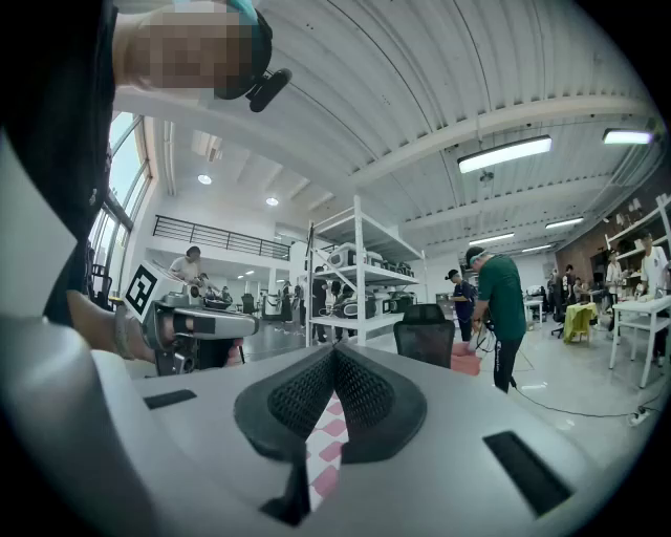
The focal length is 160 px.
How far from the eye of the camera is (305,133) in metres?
1.418

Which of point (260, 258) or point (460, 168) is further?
point (260, 258)

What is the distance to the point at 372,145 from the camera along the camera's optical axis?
1563mm

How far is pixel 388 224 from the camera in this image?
3.193m

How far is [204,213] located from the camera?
468.4 centimetres

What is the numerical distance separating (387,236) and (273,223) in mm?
6218

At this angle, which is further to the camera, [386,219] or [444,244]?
[444,244]

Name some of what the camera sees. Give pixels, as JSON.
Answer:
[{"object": "green shirt", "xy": [501, 305]}]

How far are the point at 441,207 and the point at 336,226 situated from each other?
8.516ft

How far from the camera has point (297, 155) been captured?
152.7cm

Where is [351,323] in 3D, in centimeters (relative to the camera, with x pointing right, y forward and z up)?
(11.9, 108.6, -39.9)

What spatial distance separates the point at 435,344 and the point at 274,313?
18.742 ft

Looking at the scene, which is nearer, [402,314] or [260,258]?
[402,314]

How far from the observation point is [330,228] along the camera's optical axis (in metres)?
1.454

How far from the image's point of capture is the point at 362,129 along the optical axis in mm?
1365

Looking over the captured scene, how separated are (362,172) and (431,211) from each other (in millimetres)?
1885

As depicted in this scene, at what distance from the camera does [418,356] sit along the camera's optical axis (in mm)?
1118

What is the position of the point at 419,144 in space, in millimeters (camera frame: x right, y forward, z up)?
(935, 1356, 1360)
